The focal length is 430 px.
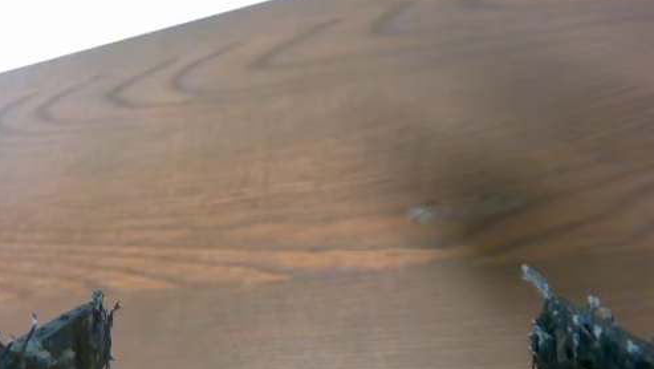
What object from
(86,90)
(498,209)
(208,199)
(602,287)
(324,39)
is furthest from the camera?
(86,90)

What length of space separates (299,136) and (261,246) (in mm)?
113

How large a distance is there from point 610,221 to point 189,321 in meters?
0.33

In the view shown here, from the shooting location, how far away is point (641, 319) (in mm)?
275

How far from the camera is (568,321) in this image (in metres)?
0.08

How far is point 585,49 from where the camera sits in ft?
1.23

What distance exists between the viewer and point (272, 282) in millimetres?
351

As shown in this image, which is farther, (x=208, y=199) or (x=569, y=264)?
(x=208, y=199)

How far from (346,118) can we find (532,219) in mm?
182

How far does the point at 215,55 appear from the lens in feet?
1.66

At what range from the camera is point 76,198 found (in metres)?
0.46

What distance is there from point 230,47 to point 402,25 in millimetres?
202

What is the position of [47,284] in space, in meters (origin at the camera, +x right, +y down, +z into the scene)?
(-0.277, 0.099, 0.412)

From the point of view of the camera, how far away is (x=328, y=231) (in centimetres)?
36.0

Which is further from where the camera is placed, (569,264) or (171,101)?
(171,101)

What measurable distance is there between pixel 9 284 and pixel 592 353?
1.688ft

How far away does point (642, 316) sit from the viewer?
0.28m

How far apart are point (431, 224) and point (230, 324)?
0.18 metres

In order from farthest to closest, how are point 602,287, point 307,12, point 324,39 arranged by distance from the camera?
point 307,12 > point 324,39 > point 602,287

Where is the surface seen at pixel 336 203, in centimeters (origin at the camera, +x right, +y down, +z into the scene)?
(0.8, 1.6, 37.0)

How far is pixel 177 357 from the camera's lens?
1.121 ft

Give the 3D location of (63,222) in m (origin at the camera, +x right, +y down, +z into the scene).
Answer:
(-0.282, 0.040, 0.445)

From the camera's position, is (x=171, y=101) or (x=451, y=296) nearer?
(x=451, y=296)
